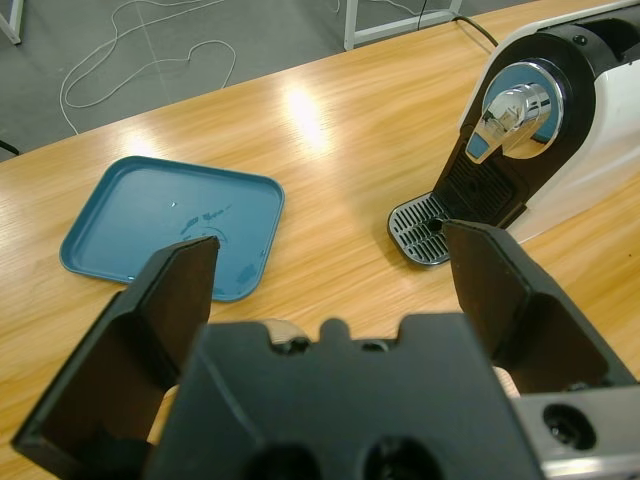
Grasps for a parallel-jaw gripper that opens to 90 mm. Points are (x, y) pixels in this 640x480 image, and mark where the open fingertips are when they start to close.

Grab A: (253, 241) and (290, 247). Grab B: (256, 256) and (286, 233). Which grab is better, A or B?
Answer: A

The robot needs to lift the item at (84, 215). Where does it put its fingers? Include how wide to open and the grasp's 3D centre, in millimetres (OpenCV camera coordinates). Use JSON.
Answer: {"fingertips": [[77, 213], [100, 215]], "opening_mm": 31, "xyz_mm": [-297, -56, 368]}

